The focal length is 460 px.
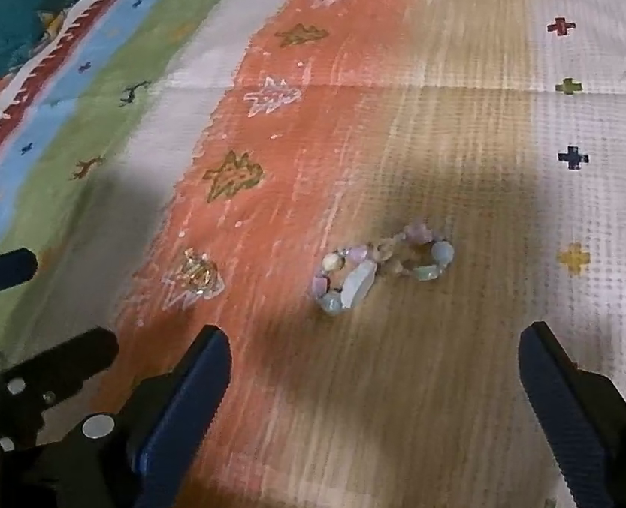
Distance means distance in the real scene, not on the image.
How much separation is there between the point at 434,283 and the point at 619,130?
0.443 ft

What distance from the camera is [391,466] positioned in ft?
0.561

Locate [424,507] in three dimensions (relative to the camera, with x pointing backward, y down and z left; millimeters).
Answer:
(-158, 101, -40)

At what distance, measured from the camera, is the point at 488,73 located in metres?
0.252

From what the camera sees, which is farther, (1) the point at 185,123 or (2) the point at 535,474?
(1) the point at 185,123

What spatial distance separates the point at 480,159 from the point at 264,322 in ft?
0.450

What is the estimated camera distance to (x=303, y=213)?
0.244 m

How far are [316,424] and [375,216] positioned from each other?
0.105 meters

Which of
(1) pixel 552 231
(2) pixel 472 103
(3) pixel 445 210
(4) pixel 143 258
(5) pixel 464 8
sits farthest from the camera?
(5) pixel 464 8

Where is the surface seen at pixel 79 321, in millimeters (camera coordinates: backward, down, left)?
(-257, 43, 145)

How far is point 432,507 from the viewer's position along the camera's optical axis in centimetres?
15.7

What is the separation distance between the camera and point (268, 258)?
238 millimetres

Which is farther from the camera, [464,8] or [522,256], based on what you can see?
[464,8]

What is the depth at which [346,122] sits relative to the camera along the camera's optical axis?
0.874 ft

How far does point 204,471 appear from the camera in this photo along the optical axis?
193 millimetres

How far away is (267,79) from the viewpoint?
0.311 metres

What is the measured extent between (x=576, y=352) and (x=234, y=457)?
15.5cm

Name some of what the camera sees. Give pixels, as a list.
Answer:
- beaded bracelet [358,284]
